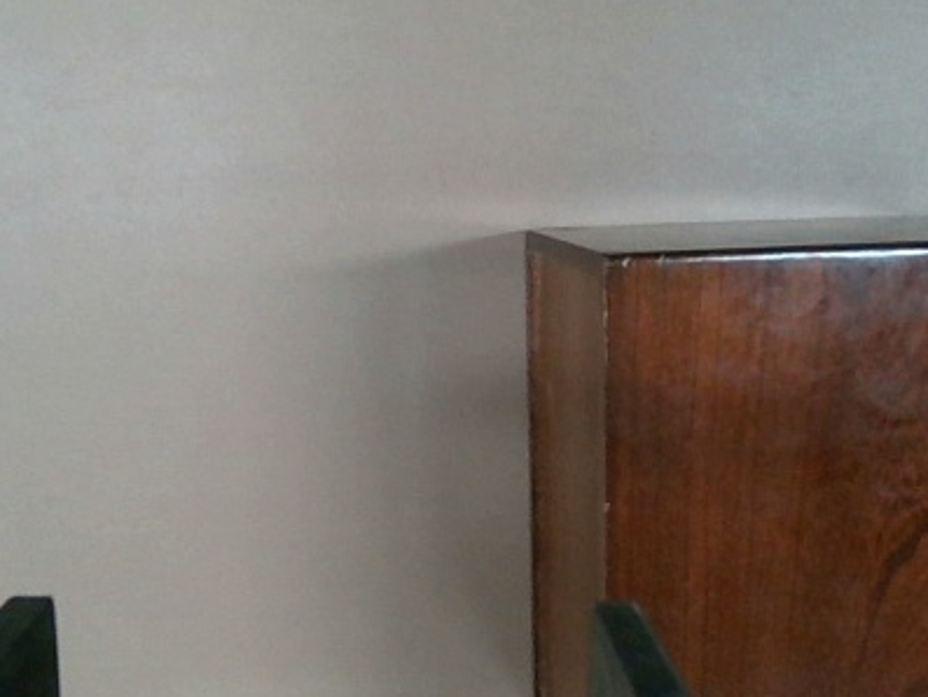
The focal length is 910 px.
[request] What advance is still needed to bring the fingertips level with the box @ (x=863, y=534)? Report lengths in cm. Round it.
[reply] 24 centimetres
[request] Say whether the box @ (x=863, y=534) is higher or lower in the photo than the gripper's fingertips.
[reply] higher
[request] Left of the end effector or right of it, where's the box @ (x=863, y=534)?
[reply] right
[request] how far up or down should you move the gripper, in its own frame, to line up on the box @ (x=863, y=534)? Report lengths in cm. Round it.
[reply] 6 centimetres down
